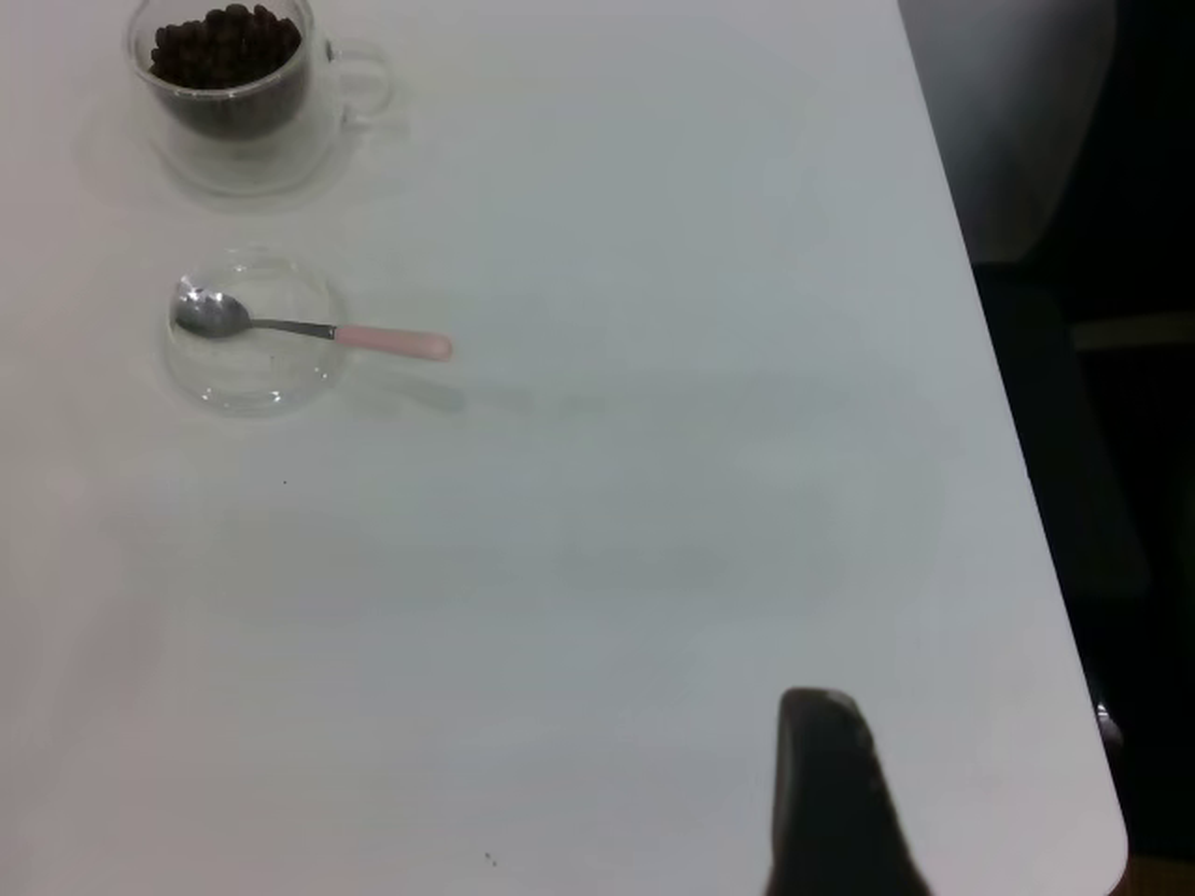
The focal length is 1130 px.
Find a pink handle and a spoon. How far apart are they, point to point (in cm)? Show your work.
Pink handle: pixel (430, 346), depth ≈ 52.2 cm
Spoon: pixel (206, 312), depth ≈ 53.5 cm
Difference in the image plane ≈ 10.8 cm
Depth difference = 53.5 - 52.2 = 1.3 cm
Straight-line distance = sqrt(difference in the image plane^2 + depth difference^2) = sqrt(10.8^2 + 1.3^2) = 10.9 cm
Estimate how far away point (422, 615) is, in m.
0.472
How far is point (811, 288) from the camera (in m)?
0.560
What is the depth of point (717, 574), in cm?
48.6
